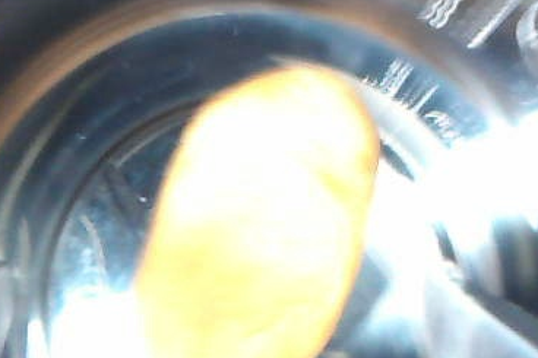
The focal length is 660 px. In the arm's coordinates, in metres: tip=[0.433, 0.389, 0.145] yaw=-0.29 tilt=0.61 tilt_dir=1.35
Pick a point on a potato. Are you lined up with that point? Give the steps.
Potato: at (255, 234)
Going straight down, the gripper lands at: (228, 278)
Offset right in the picture ≈ 0.006 m
Offset up in the picture ≈ 0.009 m
Picture right, in the arm's axes = (cos(yaw), sin(yaw)) = (cos(-0.29), sin(-0.29)) = (0.958, -0.286)
Picture up, in the arm's axes = (-sin(yaw), cos(yaw)) = (0.286, 0.958)
Move = offset right · picture right + offset up · picture up = 0.006 · (0.958, -0.286) + 0.009 · (0.286, 0.958) = (0.008, 0.007) m
Goal = tip + move = (0.433, 0.389) + (0.008, 0.007) = (0.441, 0.396) m
Distance to move = √(0.008² + 0.007²) = 0.011 m
Lined up (within 0.02 m)? 0.011 < 0.02, so yes
